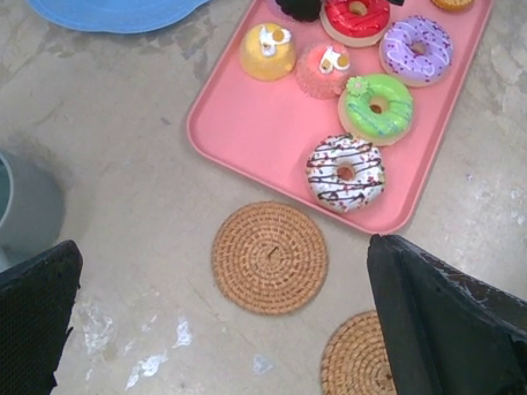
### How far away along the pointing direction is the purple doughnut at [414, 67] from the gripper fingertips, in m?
The purple doughnut at [414, 67] is 0.294 metres ahead.

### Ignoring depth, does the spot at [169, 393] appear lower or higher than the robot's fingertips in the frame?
In the frame, the spot at [169, 393] appears lower than the robot's fingertips.

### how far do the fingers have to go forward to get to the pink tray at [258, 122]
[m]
0.265 metres ahead.

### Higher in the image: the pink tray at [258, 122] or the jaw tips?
The pink tray at [258, 122] is higher in the image.

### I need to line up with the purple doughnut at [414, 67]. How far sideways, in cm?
15.3 centimetres to the right or so.

